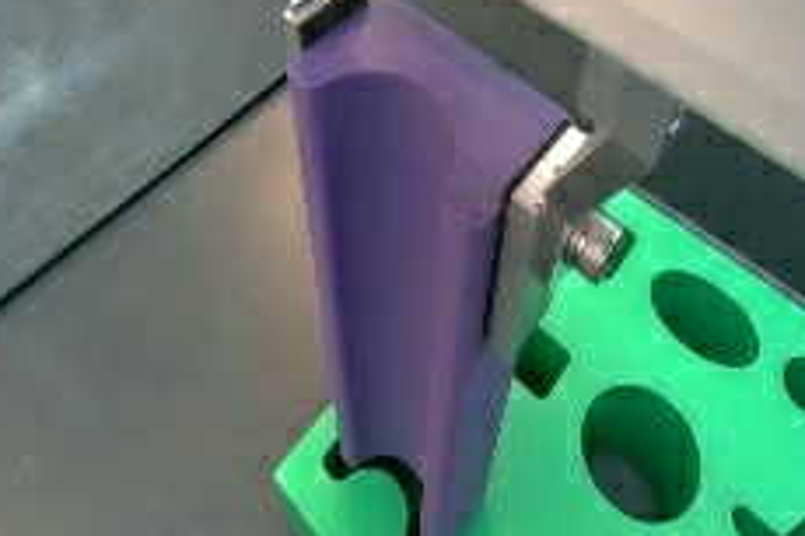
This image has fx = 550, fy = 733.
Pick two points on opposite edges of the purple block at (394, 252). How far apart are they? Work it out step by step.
Physical size ≈ 13.9 cm
Edges: (351, 463), (441, 28)
Size in the image = √((441 − 351)² + (463 − 28)²) = 444 px
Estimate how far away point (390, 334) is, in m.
0.177
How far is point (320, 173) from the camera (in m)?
0.137
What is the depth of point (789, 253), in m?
0.336
